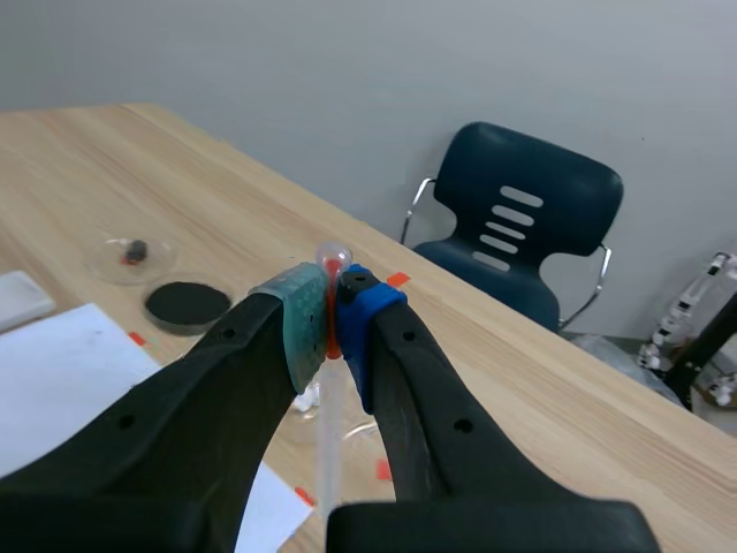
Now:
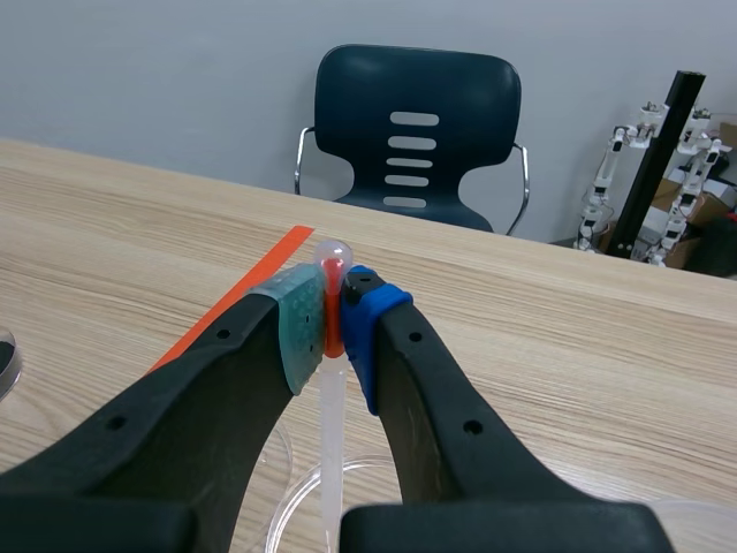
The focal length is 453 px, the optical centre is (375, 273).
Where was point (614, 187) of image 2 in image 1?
[699, 307]
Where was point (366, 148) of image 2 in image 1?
[472, 207]
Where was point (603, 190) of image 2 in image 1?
[687, 307]
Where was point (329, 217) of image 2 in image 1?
[423, 270]
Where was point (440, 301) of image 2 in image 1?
[475, 355]
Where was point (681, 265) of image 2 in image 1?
out of view
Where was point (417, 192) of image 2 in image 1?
[504, 256]
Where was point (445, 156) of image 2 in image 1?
[537, 234]
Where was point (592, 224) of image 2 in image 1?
[666, 334]
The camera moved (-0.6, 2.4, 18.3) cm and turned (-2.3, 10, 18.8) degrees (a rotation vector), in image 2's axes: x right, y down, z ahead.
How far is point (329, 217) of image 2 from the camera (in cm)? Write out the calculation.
Match in image 1: (423, 270)
Lens distortion: small
Without the rotation = (423, 270) rotated by (2.3, -10, -18.8) degrees = (339, 250)
Parallax in y = 250 - 217 = 33 px
Pixels from centre = 250 - 273 = -23 px
Depth = (focal length · move down - pixels from centre · move ahead) / parallax = (453 · 2.4 - (-23) · 18.3) / 33 = (1087.2 - (-420.9)) / 33 = 1508.1 / 33 = 45.7 cm
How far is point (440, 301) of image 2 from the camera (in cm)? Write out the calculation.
Match in image 1: (475, 355)
Lens distortion: small
Without the rotation = (475, 355) rotated by (2.3, -10, -18.8) degrees = (413, 312)
Parallax in x = 413 - 440 = -27 px
Pixels from centre = 413 - 375 = 38 px
Depth = (focal length · move right - pixels from centre · move ahead) / parallax = (453 · (-0.6) - 38 · 18.3) / (-27) = (-271.8 - 695.4) / (-27) = -967.2 / (-27) = 35.8 cm
